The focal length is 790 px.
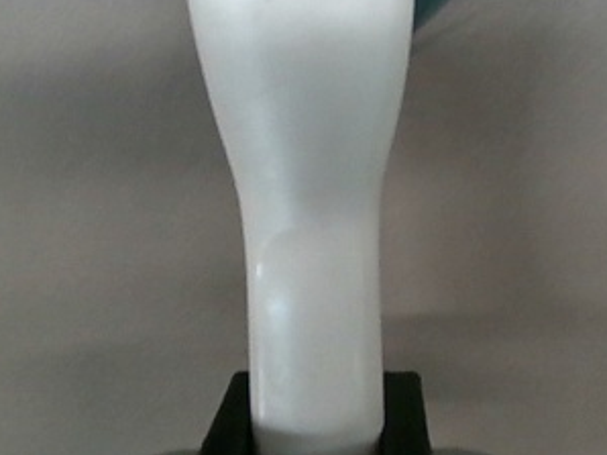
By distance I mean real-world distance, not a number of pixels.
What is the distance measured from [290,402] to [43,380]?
0.08m

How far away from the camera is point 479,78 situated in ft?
0.50

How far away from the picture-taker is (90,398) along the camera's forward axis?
0.20 metres

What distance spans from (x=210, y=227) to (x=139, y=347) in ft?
0.12

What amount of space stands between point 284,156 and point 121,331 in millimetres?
75

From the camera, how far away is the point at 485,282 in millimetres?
167

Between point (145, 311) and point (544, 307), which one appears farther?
point (145, 311)

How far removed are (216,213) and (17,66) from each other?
54 mm

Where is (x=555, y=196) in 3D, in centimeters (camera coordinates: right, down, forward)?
(5.1, -0.6, 15.8)

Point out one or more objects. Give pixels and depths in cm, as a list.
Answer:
- beige brush [302,3]: 12.8 cm

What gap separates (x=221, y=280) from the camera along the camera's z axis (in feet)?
0.59

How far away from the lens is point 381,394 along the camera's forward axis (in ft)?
0.49

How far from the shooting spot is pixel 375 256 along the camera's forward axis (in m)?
0.15

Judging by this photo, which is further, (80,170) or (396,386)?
(80,170)

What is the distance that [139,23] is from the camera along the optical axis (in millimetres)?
165

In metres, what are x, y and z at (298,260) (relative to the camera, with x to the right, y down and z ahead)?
(-0.001, 0.005, 0.141)

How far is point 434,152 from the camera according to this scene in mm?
161

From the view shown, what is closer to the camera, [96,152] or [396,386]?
[396,386]
